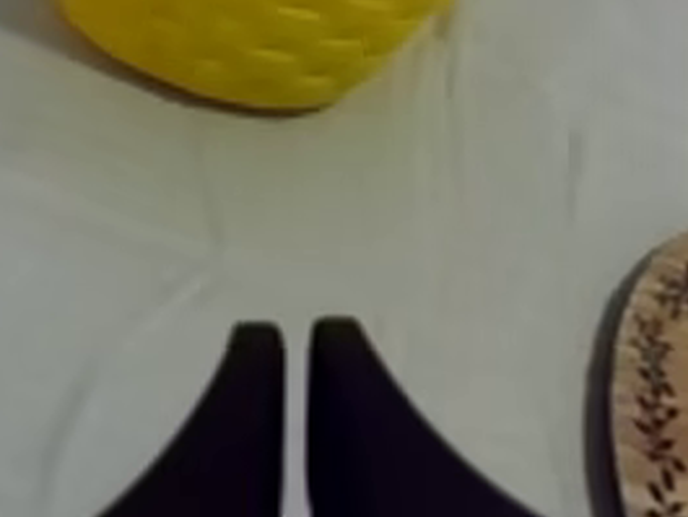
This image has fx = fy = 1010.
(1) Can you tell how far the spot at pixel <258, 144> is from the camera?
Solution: 16.5 in
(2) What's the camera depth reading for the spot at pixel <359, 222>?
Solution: 16.2 in
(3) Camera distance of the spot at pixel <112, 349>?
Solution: 13.1 in
